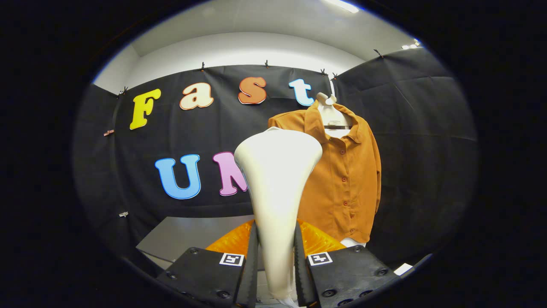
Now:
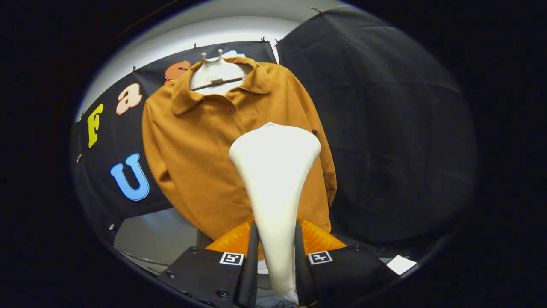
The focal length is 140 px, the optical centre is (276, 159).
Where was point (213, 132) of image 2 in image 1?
[330, 163]
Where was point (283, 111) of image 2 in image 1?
[365, 157]
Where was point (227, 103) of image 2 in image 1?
[342, 147]
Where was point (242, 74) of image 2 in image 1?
[345, 123]
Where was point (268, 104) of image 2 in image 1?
[359, 151]
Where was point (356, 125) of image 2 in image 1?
[393, 166]
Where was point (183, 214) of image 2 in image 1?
hidden
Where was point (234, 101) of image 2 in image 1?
[346, 146]
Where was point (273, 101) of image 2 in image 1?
[362, 149]
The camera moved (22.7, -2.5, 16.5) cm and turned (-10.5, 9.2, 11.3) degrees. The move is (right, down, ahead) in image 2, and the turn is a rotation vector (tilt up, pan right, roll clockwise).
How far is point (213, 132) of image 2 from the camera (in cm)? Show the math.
Same point in image 1: (330, 163)
Lens distortion: too large to triangulate
Estimated depth ≈ 27.2 cm
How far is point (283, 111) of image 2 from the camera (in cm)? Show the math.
Same point in image 1: (365, 157)
Lens distortion: too large to triangulate
Estimated depth ≈ 30.9 cm
